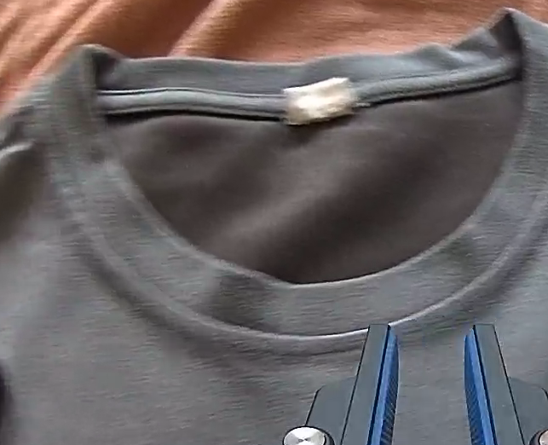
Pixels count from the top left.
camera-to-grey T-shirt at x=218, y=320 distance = 5.7in.
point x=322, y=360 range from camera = 5.6in.
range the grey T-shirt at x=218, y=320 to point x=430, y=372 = 2.4in.
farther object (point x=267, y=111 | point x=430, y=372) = Point x=267, y=111.
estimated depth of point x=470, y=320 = 5.7in.
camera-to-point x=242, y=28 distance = 7.5in.
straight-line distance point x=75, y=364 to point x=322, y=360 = 2.9in.
